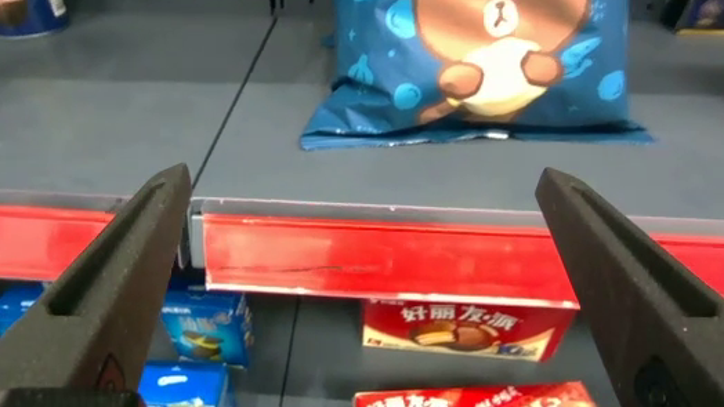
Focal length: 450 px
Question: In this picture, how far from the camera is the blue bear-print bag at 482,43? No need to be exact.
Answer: From the lens, the blue bear-print bag at 482,43 is about 24 centimeters away.

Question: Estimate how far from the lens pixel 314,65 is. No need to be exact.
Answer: Along the camera's viewing axis, pixel 314,65 is 36 centimeters out.

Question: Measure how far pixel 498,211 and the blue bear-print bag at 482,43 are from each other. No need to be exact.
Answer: Straight-line distance, pixel 498,211 to the blue bear-print bag at 482,43: 9 centimeters.

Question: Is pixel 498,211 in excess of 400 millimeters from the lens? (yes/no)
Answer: no

